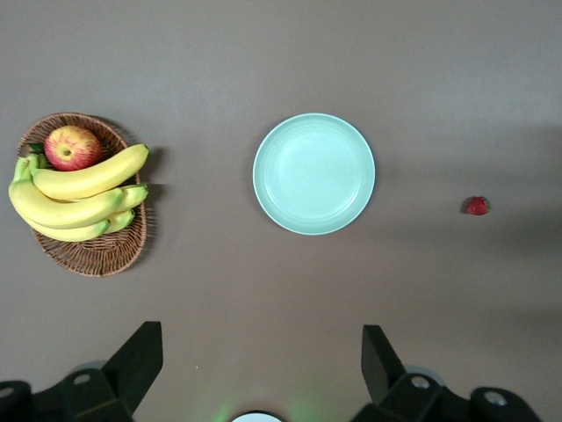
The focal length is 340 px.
In this photo, which way must the plate at (314, 162) travel vertically to reach the brown wicker basket at (106, 255): up or down?
down
If the apple at (73, 149) had to go to where the strawberry at (477, 204) is, what would the move be in the camera's left/right, up/down and forward/back directions? Round it.
right: 64 cm; down: 8 cm; forward: 6 cm
Versus the plate at (314, 162), is the strawberry at (477, 204) further right or further left in the image?
right
Would a person carrying the strawberry at (477, 204) over to the brown wicker basket at (106, 255) have to move it toward the right or the left side of the photo?
left
